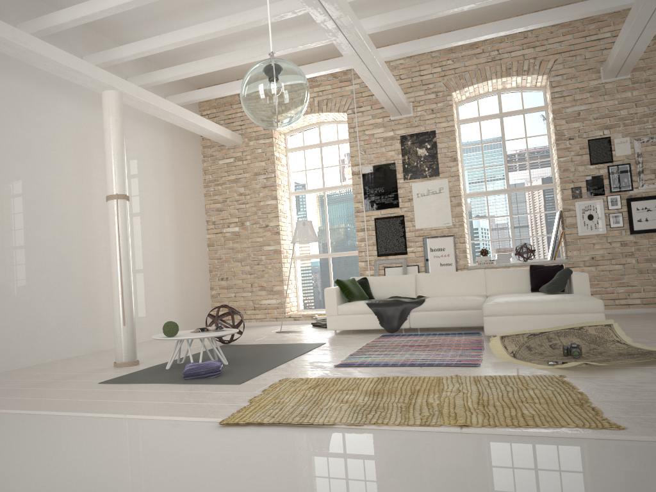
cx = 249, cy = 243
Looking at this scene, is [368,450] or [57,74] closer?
[368,450]

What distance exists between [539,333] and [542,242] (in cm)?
484

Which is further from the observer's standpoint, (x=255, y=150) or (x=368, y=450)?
(x=255, y=150)

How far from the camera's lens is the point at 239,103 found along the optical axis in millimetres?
11116

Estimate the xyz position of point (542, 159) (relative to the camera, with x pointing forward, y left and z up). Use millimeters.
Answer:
(9513, -4880, 1386)

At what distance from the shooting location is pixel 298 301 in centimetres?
1117

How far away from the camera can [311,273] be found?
1112 centimetres

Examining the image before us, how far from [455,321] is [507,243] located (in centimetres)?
308

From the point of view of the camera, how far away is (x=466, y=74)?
9.39 meters

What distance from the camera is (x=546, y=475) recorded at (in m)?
2.33

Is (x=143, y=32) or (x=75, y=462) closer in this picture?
(x=75, y=462)

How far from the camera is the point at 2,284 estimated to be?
6661 millimetres

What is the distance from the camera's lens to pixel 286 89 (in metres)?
3.87

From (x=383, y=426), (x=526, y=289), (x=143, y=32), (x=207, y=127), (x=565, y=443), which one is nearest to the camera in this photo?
(x=565, y=443)

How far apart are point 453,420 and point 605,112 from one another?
7.48m

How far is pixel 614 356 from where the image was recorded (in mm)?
4813

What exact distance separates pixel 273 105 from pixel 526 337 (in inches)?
129

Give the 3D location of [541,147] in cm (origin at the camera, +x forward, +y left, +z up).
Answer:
(954, -487, 160)

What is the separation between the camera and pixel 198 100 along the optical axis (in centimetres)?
1016

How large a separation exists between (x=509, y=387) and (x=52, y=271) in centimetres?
561

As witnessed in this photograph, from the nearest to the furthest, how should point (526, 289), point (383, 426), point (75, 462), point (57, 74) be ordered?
point (75, 462) → point (383, 426) → point (57, 74) → point (526, 289)

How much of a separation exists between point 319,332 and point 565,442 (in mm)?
5989

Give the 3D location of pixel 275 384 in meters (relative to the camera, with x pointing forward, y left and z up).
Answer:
(4.61, -0.21, -1.14)
